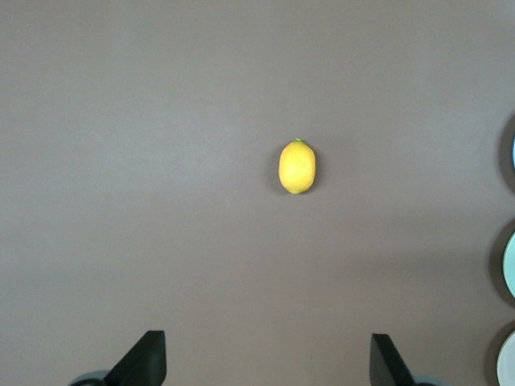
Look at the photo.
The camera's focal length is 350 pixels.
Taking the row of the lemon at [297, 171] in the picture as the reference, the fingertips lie below it.
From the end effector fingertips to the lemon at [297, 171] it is 42.5 centimeters.
